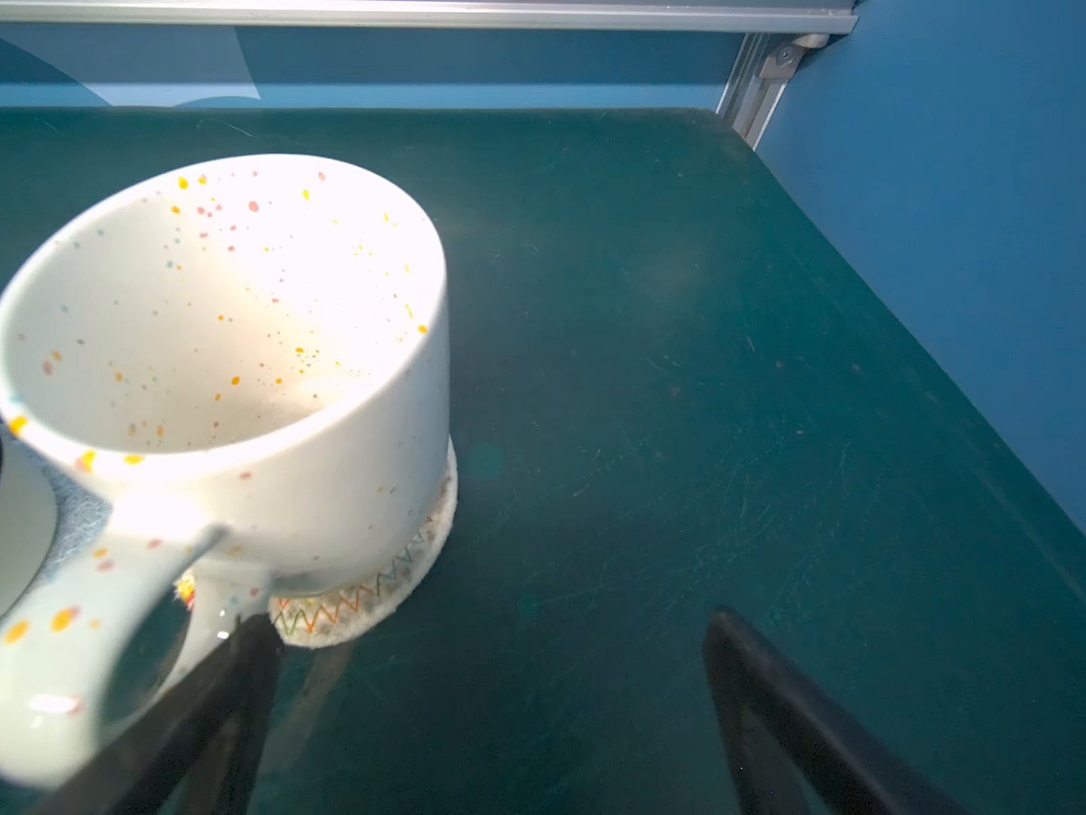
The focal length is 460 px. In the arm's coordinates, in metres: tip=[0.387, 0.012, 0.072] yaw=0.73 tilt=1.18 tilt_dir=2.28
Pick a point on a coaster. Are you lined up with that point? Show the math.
Coaster: pixel (321, 621)
Where the gripper would land if lowered straight down: (467, 688)
Error right in the image: about -0.046 m
Error up in the image: about 0.017 m
Image right, in the arm's axes = (cos(yaw), sin(yaw)) = (cos(0.73), sin(0.73)) = (0.745, 0.667)
Image up, in the arm's axes = (-sin(yaw), cos(yaw)) = (-0.667, 0.745)
Move = error right * image right + error up * image up = -0.046 * (0.745, 0.667) + 0.017 * (-0.667, 0.745) = (-0.046, -0.018) m
New position = tip + move = (0.387, 0.012) + (-0.046, -0.018) = (0.341, -0.006) m
Distance to move = sqrt((-0.046)^2 + (-0.018)^2) = 0.049 m
Lined up (within 0.02 m)? 0.049 >= 0.02, so no
